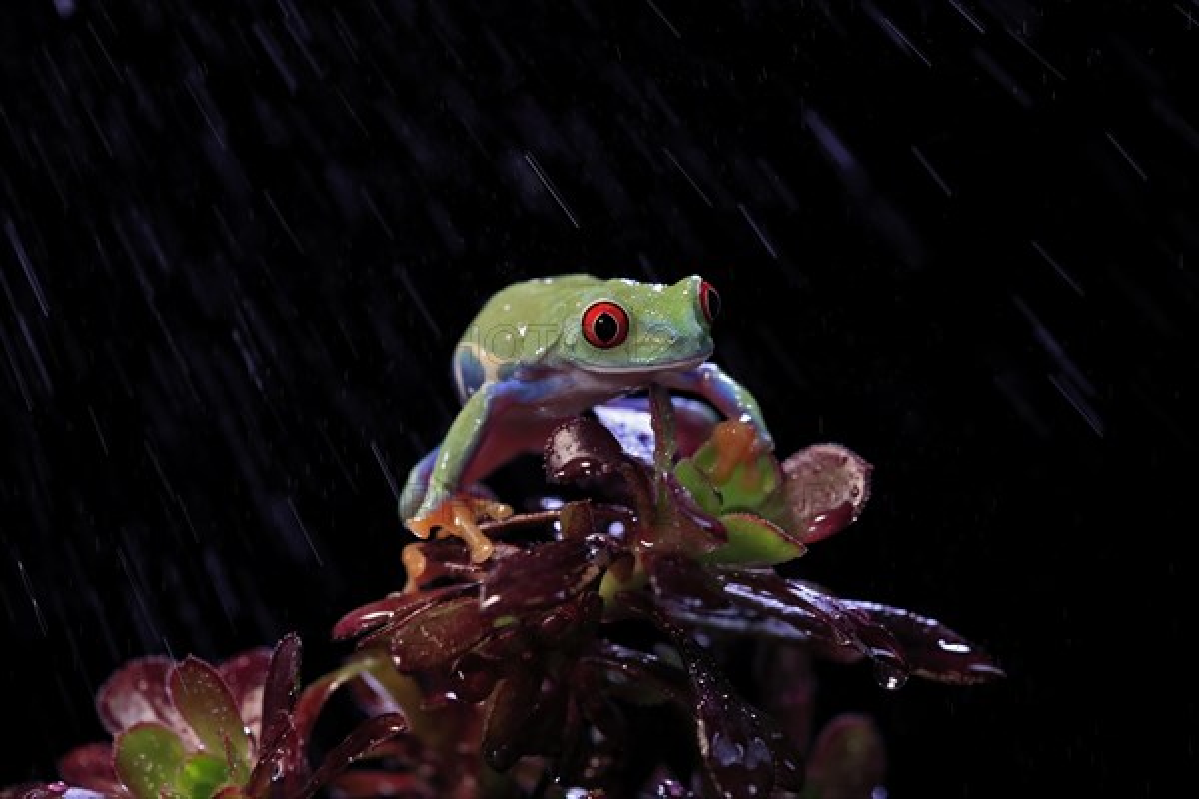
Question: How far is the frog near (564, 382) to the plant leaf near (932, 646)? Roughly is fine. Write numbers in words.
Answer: six centimetres

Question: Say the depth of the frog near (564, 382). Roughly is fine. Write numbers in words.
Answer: twenty-four centimetres

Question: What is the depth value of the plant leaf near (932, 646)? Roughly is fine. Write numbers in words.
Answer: twenty-one centimetres

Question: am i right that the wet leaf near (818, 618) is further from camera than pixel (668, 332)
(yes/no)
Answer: no

